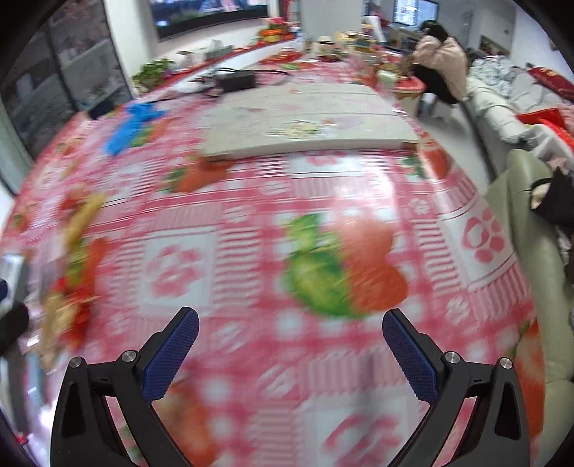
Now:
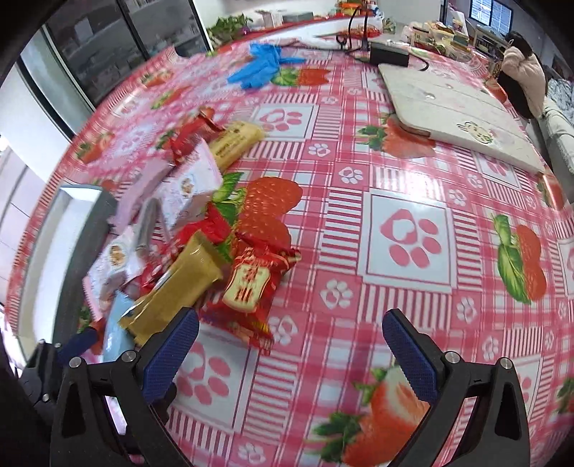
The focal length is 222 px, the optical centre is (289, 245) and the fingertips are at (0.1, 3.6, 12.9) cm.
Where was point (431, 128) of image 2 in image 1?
[229, 149]
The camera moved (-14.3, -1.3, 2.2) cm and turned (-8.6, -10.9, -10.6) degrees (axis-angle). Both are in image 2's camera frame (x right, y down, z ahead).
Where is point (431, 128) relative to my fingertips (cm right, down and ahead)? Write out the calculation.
Match in image 1: (229, 149)
Lens distortion: too large to triangulate
Depth ≈ 16.5 cm
Right of the camera ≈ 14.2 cm
Down from the camera ≈ -11.7 cm
Offset = (right, down, depth) - fingertips = (14.2, -11.7, 16.5) - (0.1, 3.6, 12.9) = (14.1, -15.3, 3.6) cm
Would closing now pinch that exact spot? no
